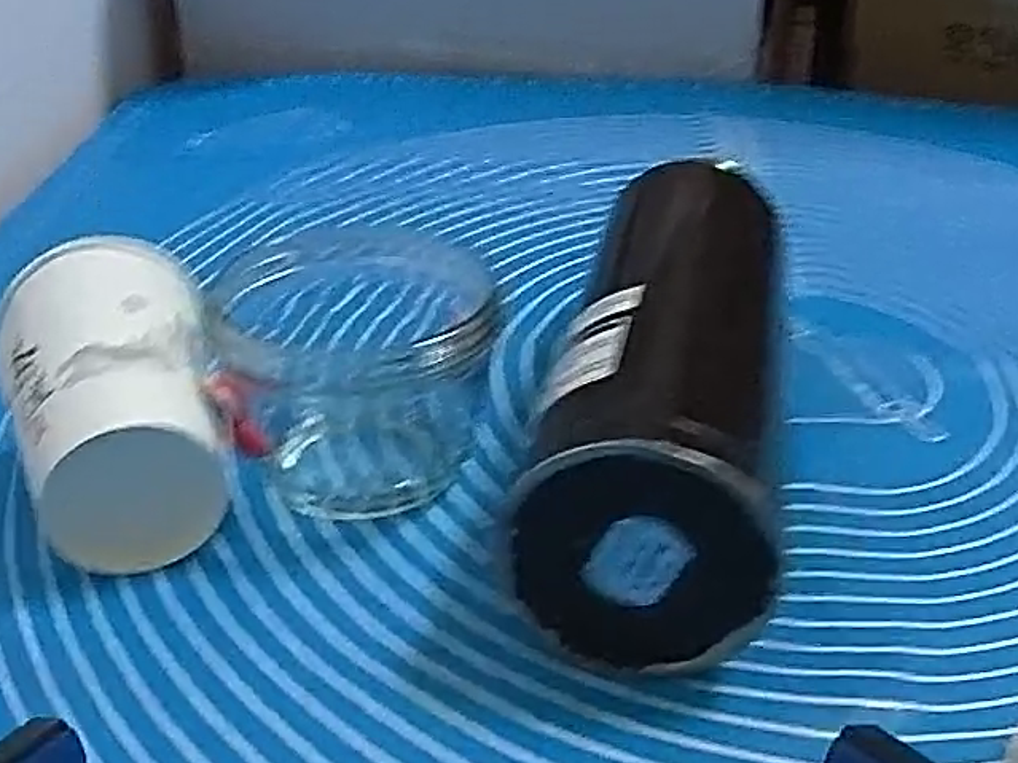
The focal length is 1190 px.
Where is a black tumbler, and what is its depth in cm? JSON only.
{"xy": [647, 537], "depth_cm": 26.7}
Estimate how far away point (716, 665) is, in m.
0.282
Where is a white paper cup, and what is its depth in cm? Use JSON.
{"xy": [99, 351], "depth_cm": 31.3}
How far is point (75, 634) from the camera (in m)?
0.301
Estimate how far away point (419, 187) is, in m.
0.553
